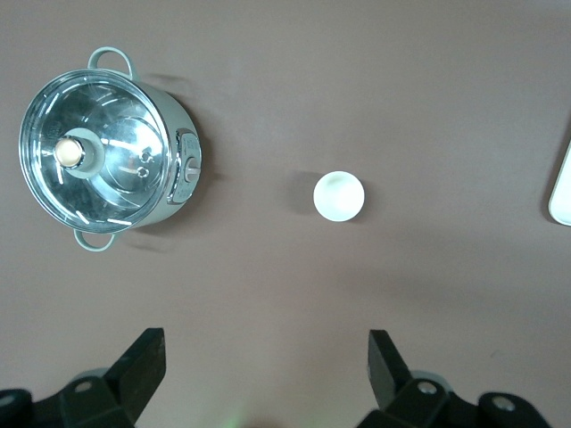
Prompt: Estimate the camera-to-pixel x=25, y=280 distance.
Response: ~27.9in.

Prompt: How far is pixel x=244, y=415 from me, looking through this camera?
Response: ~27.5in.

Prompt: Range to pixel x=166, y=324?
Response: ~27.1in.

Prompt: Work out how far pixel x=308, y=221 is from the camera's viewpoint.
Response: ~24.7in.

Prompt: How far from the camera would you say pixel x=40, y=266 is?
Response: ~27.6in.

